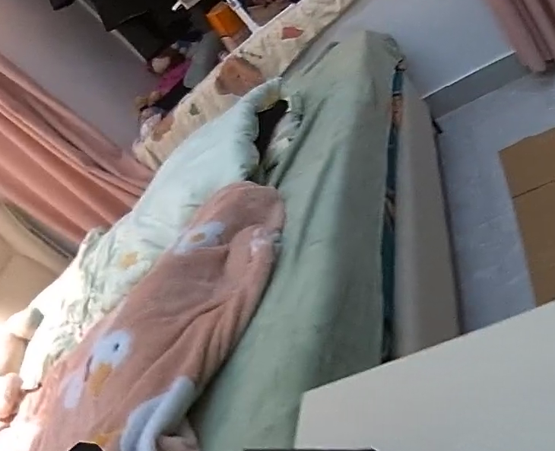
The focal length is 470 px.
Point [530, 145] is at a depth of 1101 mm.
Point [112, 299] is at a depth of 939 mm.
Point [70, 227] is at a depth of 2172 mm.
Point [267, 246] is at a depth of 583 mm.
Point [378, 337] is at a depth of 495 mm.
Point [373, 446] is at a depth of 263 mm.
